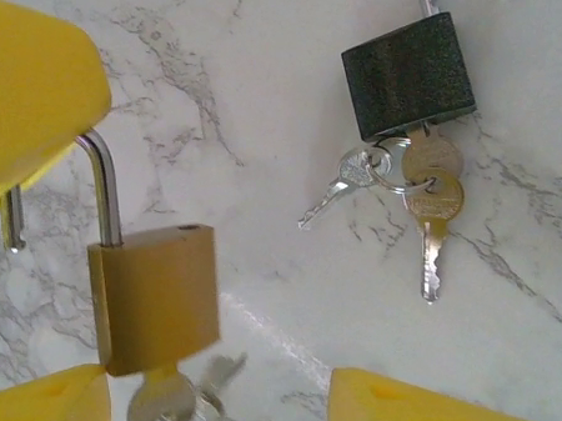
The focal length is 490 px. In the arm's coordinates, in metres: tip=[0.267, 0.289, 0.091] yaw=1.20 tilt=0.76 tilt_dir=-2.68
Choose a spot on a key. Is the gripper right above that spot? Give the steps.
Key: at (156, 412)
Where the gripper would land: (362, 325)
Offset right in the picture ≈ -0.008 m
Offset up in the picture ≈ -0.003 m
Picture right, in the arm's axes = (cos(yaw), sin(yaw)) = (cos(1.20), sin(1.20)) = (0.362, 0.932)
Picture up, in the arm's axes = (-sin(yaw), cos(yaw)) = (-0.932, 0.362)
Move = offset right × picture right + offset up × picture up = -0.008 × (0.362, 0.932) + (-0.003) × (-0.932, 0.362) = (0.000, -0.009) m
New position = tip + move = (0.267, 0.289) + (0.000, -0.009) = (0.267, 0.280) m
Distance to move = √(0.000² + (-0.009)²) = 0.009 m
Lined up (within 0.02 m)? 0.009 < 0.02, so yes
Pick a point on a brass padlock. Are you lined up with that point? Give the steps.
Brass padlock: at (154, 297)
Where the gripper would land: (362, 325)
Offset right in the picture ≈ -0.005 m
Offset up in the picture ≈ 0.019 m
Picture right, in the arm's axes = (cos(yaw), sin(yaw)) = (cos(1.20), sin(1.20)) = (0.362, 0.932)
Picture up, in the arm's axes = (-sin(yaw), cos(yaw)) = (-0.932, 0.362)
Move = offset right × picture right + offset up × picture up = -0.005 × (0.362, 0.932) + 0.019 × (-0.932, 0.362) = (-0.020, 0.002) m
New position = tip + move = (0.267, 0.289) + (-0.020, 0.002) = (0.247, 0.291) m
Distance to move = √((-0.020)² + 0.002²) = 0.02010 m
Lined up (within 0.02 m)? 0.02010 ≥ 0.02, so no
